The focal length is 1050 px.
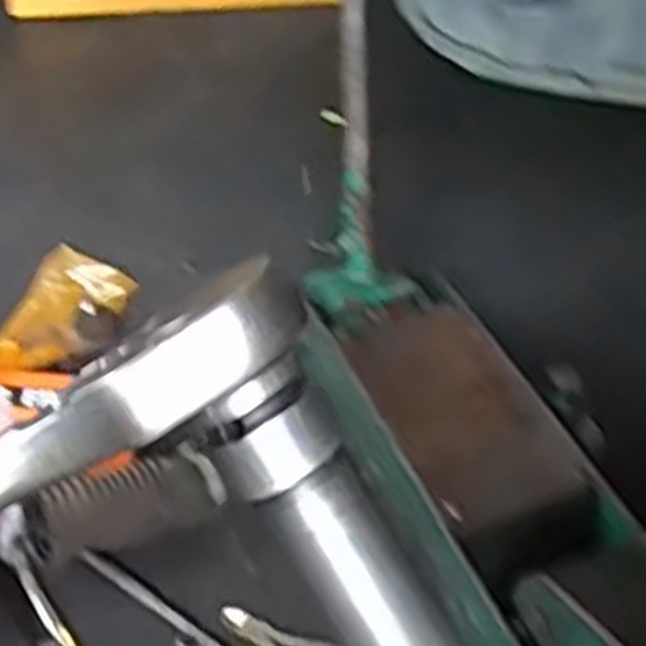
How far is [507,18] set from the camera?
1.958 feet

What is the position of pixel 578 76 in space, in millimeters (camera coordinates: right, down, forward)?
(151, -148, 642)

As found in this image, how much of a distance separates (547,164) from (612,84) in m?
0.752

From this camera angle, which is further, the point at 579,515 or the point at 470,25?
the point at 579,515

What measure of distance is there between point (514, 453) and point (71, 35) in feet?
3.918

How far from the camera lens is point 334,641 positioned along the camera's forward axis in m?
0.963

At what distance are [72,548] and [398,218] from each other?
25.72 inches

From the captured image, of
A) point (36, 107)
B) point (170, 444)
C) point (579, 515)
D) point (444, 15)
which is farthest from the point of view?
point (36, 107)

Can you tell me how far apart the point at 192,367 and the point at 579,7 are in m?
0.448

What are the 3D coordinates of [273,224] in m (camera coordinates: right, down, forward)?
(-0.066, -0.131, 1.396)

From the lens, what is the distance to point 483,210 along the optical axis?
1406 mm

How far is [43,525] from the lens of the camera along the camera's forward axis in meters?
0.935

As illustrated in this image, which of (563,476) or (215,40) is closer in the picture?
(563,476)

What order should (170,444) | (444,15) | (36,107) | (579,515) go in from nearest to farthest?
(444,15), (579,515), (170,444), (36,107)

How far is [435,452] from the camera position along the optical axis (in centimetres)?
98.0

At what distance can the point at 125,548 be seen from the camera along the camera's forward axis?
1.011 meters

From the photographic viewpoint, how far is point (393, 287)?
3.663 feet

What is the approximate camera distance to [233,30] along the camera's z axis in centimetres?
176.3

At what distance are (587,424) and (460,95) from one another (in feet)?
1.524

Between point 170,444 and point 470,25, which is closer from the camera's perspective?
point 470,25

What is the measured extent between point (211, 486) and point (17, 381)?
23.5cm

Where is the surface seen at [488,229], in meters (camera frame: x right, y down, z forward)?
(0.213, -0.125, 1.415)

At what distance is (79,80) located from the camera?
1.768 metres
